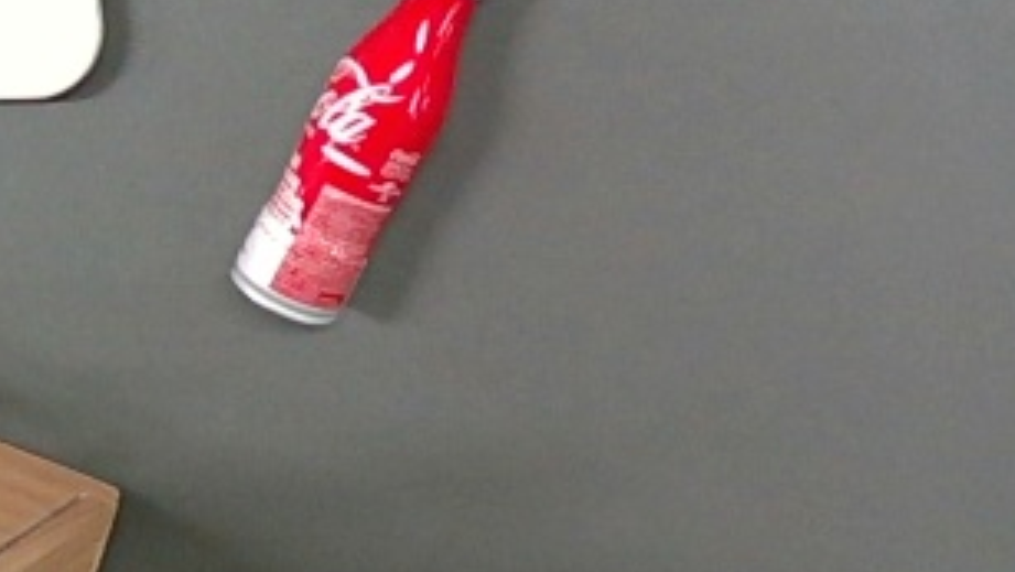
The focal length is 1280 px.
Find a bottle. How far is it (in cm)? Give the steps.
Location: (378, 117)
Opposite edges: (322, 97), (424, 152)
Size in pixels = sqrt((424 - 322)^2 + (152 - 97)^2) = 116 px
Real size: about 4.9 cm
Depth = focal length * real size / size in pixels = 1280 * 4.9 / 116 = 54.1 cm
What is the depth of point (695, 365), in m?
0.62
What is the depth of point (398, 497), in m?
0.63
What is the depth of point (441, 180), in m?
0.60
